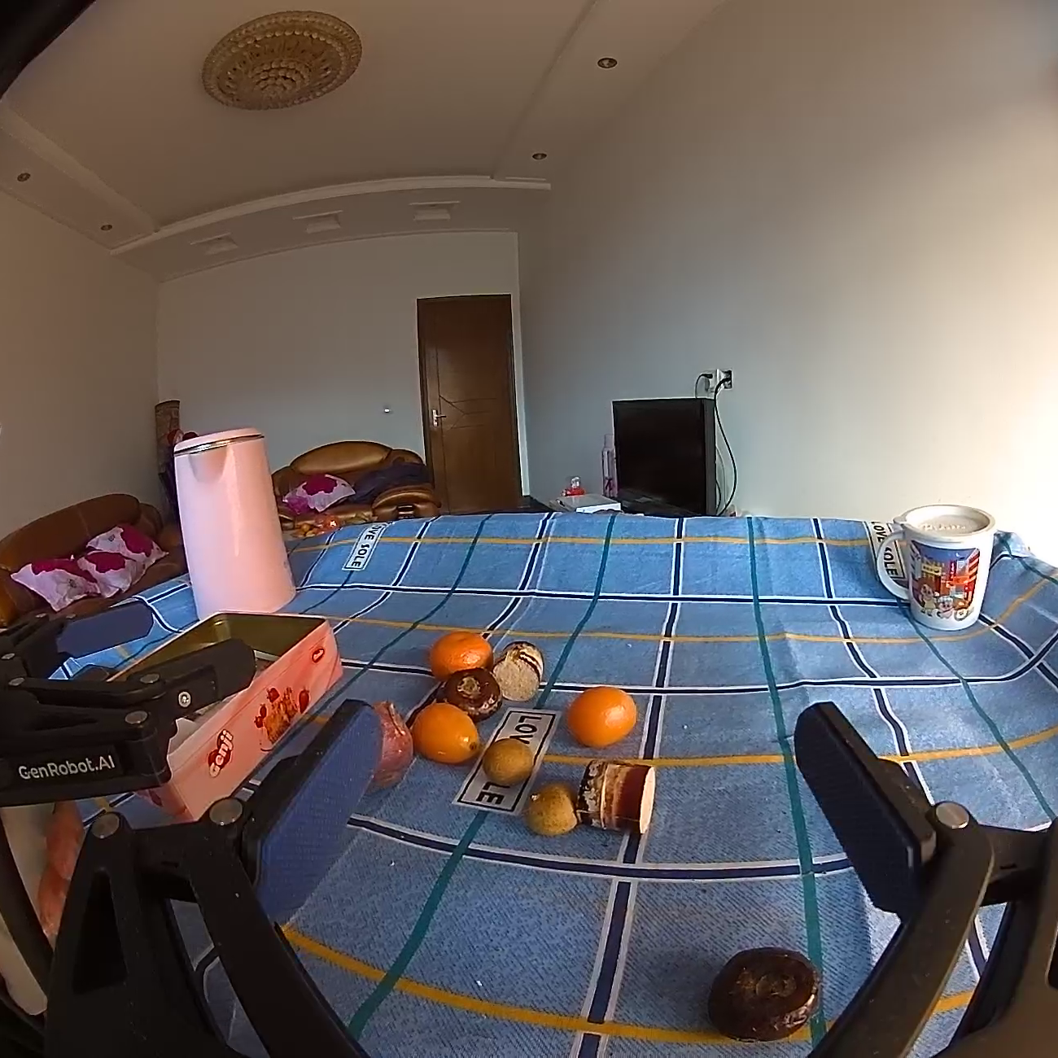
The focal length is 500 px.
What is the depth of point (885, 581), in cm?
44.1
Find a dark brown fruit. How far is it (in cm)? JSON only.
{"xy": [469, 688], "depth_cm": 31.1}
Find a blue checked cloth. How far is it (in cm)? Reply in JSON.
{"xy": [456, 931], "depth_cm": 15.9}
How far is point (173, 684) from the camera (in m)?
0.111
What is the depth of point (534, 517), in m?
0.594
